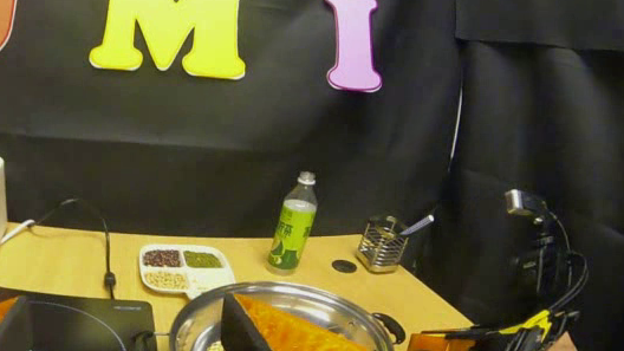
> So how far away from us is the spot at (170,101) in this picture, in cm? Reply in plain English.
I'd say 79.6 centimeters.
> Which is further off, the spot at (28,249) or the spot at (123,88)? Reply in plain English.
The spot at (123,88), I'd say.
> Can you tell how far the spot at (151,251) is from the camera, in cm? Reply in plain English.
Roughly 63.8 centimeters from the viewpoint.
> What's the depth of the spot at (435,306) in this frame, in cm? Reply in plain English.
It's roughly 67.5 centimeters from the lens.
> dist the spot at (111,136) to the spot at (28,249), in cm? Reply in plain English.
Approximately 34.8 centimeters.
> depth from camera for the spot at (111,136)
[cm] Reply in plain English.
73.8 centimeters or so.
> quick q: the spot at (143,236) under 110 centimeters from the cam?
yes
